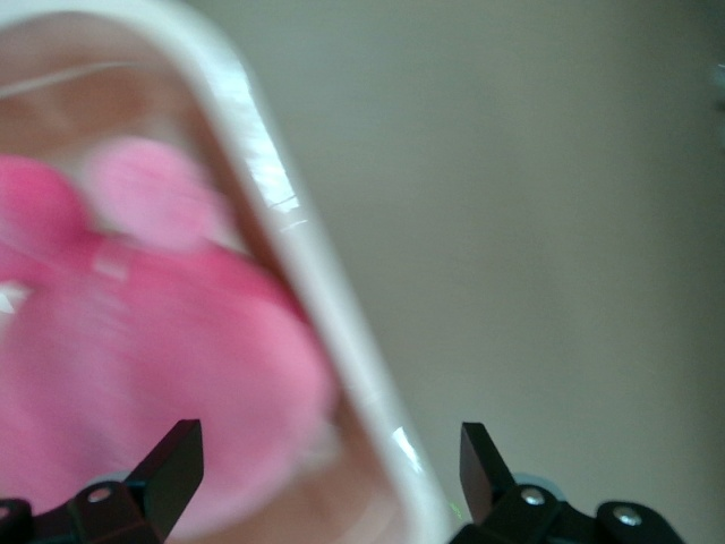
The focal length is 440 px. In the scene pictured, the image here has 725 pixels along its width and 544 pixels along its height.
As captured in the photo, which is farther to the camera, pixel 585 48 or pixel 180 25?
pixel 585 48

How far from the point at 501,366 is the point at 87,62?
38.2 cm

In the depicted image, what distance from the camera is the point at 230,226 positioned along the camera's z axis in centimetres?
31.1

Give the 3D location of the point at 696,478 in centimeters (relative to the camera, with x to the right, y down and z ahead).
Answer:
(35.2, 21.9, 46.3)

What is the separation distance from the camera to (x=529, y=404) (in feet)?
1.309

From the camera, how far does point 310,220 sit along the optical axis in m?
0.326

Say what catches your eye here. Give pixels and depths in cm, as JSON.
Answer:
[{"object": "toy", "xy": [148, 341], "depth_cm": 22.3}]

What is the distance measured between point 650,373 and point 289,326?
376 millimetres

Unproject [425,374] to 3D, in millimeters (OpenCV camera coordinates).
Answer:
(51, 85, 370)

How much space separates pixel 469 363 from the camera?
37.8cm

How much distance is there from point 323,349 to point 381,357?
69 mm

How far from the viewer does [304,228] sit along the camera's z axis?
0.324m

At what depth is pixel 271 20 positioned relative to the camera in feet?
0.978

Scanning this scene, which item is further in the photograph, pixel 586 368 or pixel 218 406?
pixel 586 368

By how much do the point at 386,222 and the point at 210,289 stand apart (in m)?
0.155

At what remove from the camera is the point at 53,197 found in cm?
21.2

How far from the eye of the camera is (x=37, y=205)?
0.676 feet

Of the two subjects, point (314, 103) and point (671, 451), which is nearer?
point (314, 103)
